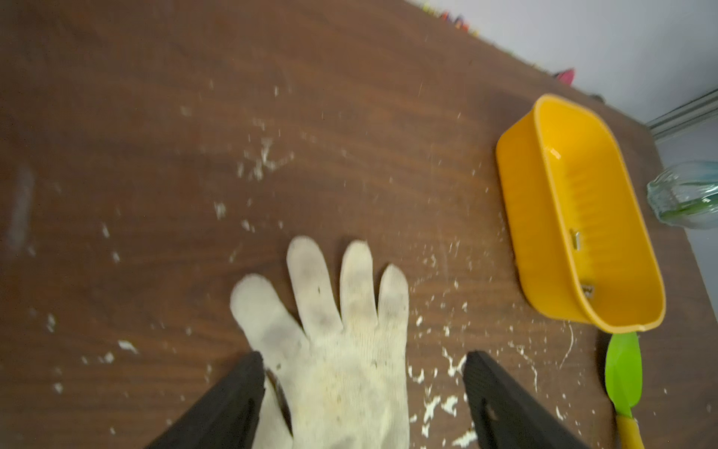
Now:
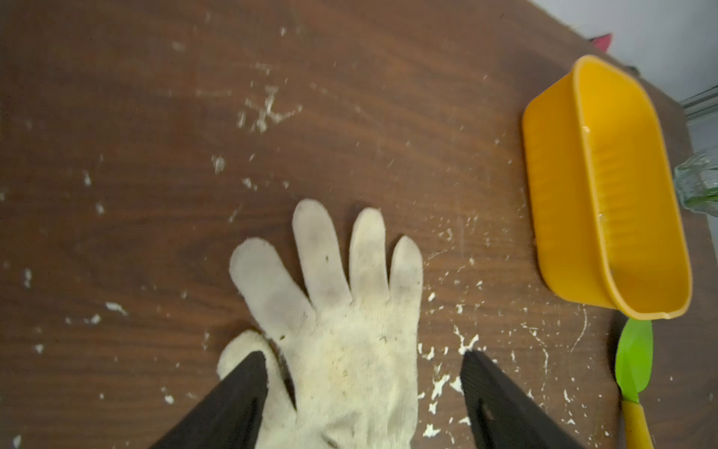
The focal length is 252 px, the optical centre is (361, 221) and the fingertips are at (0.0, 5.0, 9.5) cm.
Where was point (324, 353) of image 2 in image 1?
[318, 380]
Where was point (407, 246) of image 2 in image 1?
[394, 274]
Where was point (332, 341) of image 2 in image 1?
[325, 368]
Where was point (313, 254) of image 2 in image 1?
[306, 287]
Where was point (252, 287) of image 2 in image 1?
[251, 320]
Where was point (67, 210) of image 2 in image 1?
[87, 259]
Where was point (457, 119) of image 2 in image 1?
[435, 155]
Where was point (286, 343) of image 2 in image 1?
[282, 372]
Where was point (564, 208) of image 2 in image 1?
[537, 231]
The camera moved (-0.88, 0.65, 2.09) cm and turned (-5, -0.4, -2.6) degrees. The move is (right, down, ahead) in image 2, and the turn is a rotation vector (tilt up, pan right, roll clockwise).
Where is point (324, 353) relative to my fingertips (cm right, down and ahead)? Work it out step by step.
Match in image 1: (318, 380)
Lens distortion: small
With the camera's turn undone = (318, 380) rotated by (5, 0.4, 2.6) degrees = (316, 349)
Disparity in x = 316 - 324 = -8 px, too small to triangulate
Depth by eye ≈ 16.8 cm
Right of the camera ≈ -2.5 cm
Down from the camera ≈ 8.2 cm
Offset = (right, down, depth) - fingertips = (-2.5, 8.2, 16.8) - (0.0, 5.0, 9.5) = (-2.5, 3.2, 7.3) cm
If I closed now, would that point be between the fingertips? no
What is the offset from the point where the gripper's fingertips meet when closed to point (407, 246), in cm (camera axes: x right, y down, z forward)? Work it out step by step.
Match in image 1: (394, 274)
Lens distortion: small
With the camera's turn undone = (394, 274) rotated by (5, 0.4, 2.6) degrees = (393, 253)
Disparity in x = 393 - 407 = -14 px
Pixels from centre = 393 - 361 = 32 px
Depth = (focal length · move right - pixels from centre · move ahead) / disparity = (252 · (-0.88) - 32 · 2.09) / (-14) = (-221.76 - 66.88) / (-14) = -288.64 / (-14) = 20.6 cm
Right of the camera = (x - centre x) · depth / focal length = (407 - 361) · 20.6 / 252 = 3.8 cm
Down from the camera = (y - centre y) · depth / focal length = (246 - 221) · 20.6 / 252 = 2.0 cm
Offset = (right, down, depth) - fingertips = (3.8, 2.0, 20.6) - (0.0, 5.0, 9.5) = (3.8, -3.0, 11.1) cm
If I closed now, would that point be between the fingertips? no
